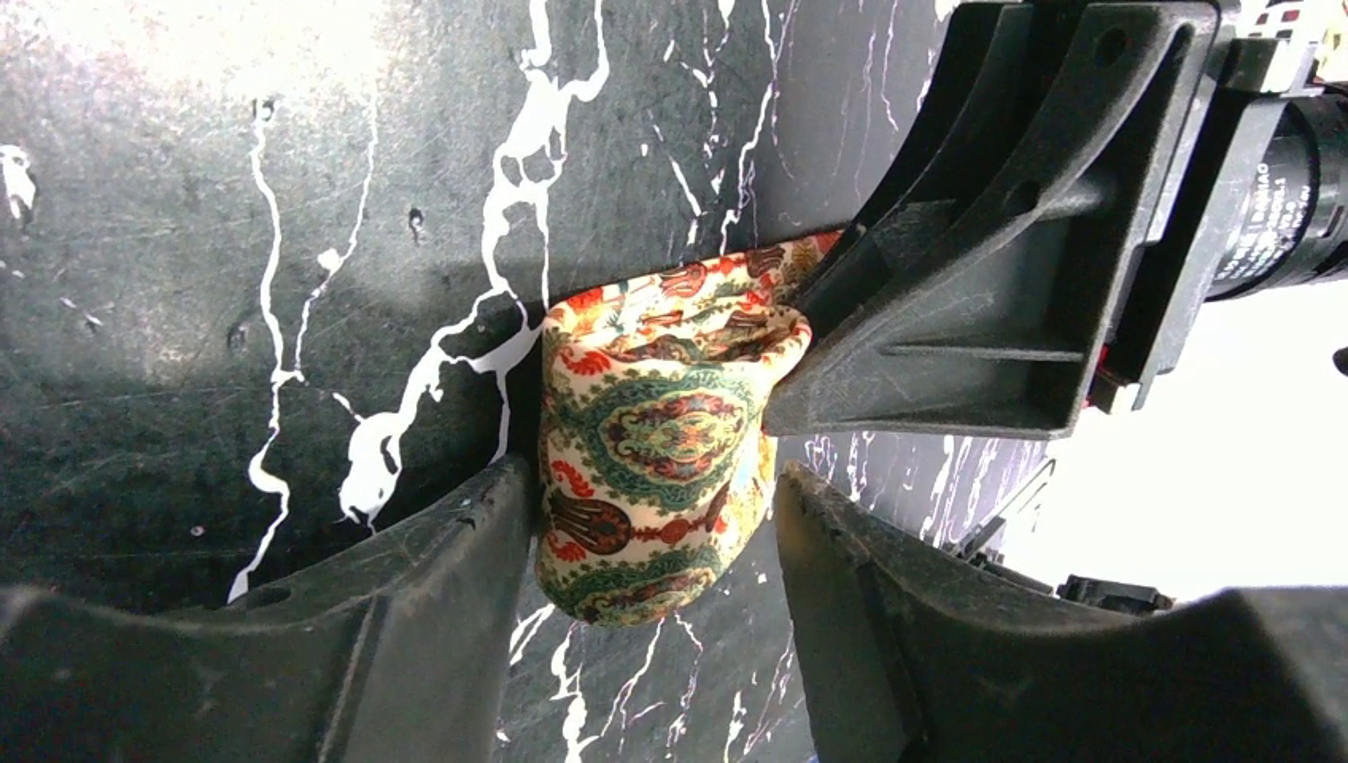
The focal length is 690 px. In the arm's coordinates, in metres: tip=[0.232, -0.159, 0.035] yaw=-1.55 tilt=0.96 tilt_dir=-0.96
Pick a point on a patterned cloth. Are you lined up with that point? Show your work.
Patterned cloth: pixel (704, 317)
Spot straight below the gripper: (650, 469)
Gap right in the image ≈ 0.035 m
Gap up in the image ≈ 0.024 m
Image right, in the arm's axes = (cos(yaw), sin(yaw)) = (cos(-1.55), sin(-1.55)) = (0.021, -1.000)
Image up, in the arm's axes = (-sin(yaw), cos(yaw)) = (1.000, 0.021)
Move = gap right × image right + gap up × image up = 0.035 × (0.021, -1.000) + 0.024 × (1.000, 0.021) = (0.025, -0.034) m
Target = tip + move = (0.232, -0.159) + (0.025, -0.034) = (0.257, -0.193) m
Length of the move = √(0.025² + (-0.034)²) = 0.042 m
Lined up (within 0.02 m)? 0.042 ≥ 0.02, so no
